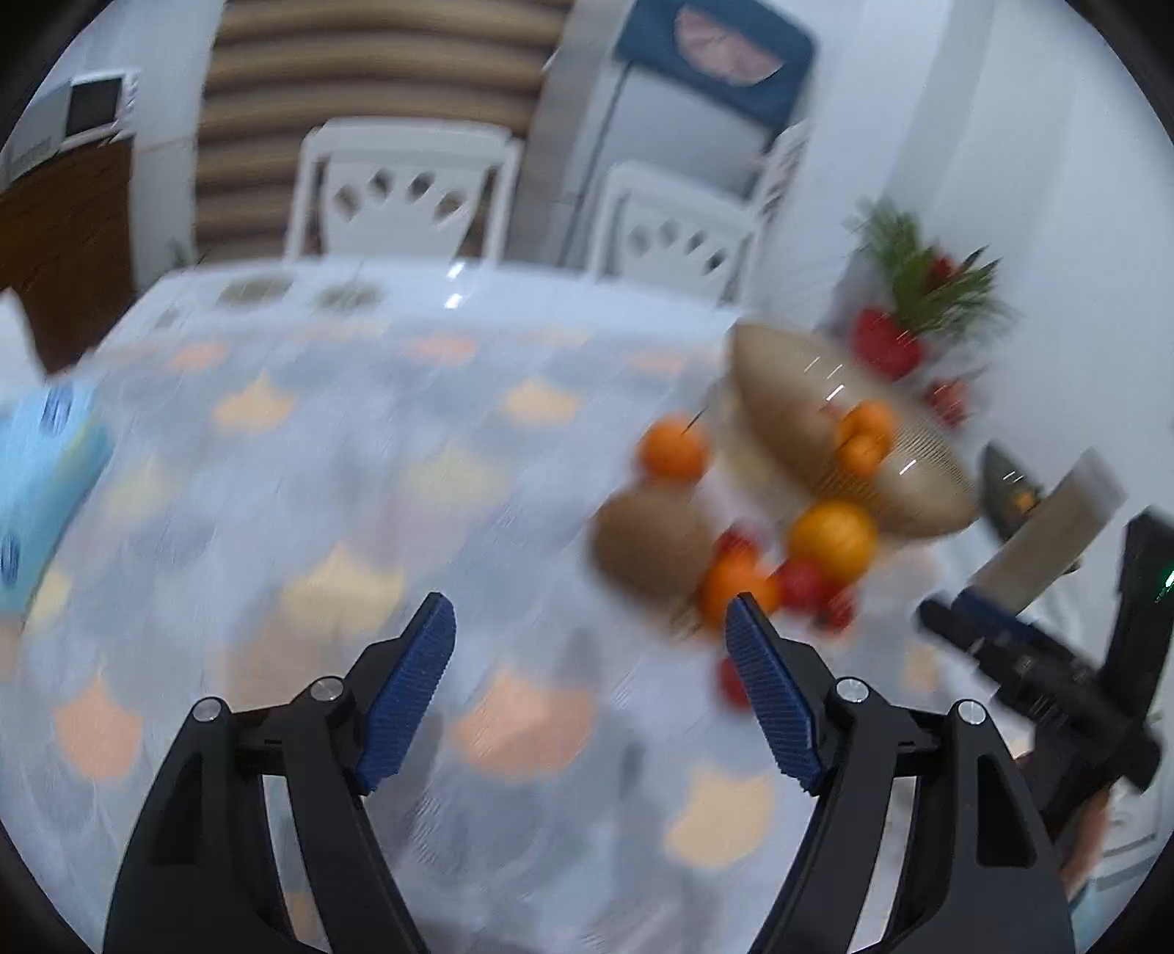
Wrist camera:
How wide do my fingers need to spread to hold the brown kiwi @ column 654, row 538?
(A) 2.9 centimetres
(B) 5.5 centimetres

(B) 5.5 centimetres

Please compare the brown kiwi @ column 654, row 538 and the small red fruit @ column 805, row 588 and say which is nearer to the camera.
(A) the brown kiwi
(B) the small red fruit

(A) the brown kiwi

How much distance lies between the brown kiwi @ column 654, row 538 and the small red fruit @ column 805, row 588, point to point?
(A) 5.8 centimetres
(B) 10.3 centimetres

(B) 10.3 centimetres

